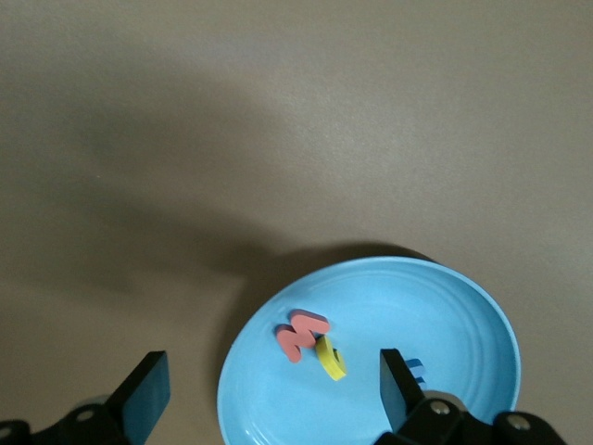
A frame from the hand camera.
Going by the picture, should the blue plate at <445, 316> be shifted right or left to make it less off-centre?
left

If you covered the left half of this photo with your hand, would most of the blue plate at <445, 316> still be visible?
yes

